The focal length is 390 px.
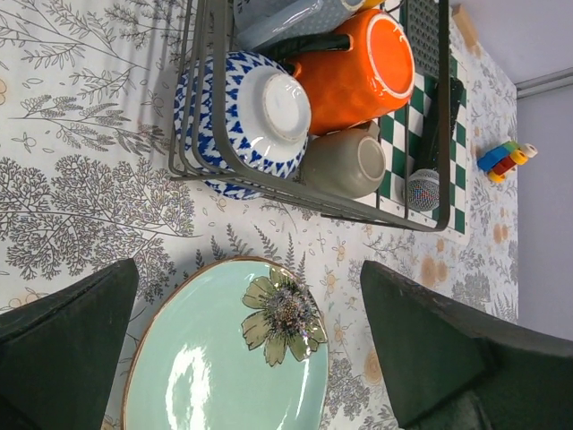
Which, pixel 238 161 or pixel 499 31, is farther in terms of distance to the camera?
pixel 499 31

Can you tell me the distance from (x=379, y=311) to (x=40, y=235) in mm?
208

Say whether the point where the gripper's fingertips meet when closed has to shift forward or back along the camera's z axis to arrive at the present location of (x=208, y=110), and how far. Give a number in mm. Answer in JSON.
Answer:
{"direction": "forward", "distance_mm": 98}

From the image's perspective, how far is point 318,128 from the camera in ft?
1.171

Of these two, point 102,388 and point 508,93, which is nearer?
point 102,388

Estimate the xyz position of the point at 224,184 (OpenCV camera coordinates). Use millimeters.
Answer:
(-47, -23, 283)

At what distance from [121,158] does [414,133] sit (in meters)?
0.426

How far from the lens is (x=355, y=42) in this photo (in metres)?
0.298

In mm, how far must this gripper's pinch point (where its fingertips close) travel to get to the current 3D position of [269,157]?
135

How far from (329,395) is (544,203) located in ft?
2.261

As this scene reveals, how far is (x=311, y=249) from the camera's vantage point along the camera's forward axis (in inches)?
15.65

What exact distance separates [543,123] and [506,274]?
0.357 meters

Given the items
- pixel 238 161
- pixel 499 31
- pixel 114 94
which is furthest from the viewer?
pixel 499 31

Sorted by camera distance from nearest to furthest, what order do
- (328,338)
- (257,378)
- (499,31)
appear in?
1. (257,378)
2. (328,338)
3. (499,31)

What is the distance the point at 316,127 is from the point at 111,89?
177mm

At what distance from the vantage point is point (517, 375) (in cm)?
6.4

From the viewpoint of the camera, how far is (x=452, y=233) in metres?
0.625

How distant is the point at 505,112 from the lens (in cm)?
84.7

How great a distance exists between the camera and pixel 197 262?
0.993 feet

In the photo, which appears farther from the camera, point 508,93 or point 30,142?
point 508,93

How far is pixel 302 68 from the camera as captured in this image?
33.3 cm

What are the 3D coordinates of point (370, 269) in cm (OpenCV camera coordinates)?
(2.9, 1.9, 13.9)

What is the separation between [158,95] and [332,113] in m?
0.146

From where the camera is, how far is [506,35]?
0.766m

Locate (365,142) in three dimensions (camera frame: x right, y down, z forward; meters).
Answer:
(0.067, -0.062, 0.340)

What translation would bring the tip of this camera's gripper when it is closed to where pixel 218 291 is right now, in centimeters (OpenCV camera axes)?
(-4.0, 4.2, 16.0)

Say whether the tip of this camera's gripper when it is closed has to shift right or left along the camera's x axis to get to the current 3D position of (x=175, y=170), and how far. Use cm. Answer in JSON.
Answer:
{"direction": "left", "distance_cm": 6.3}
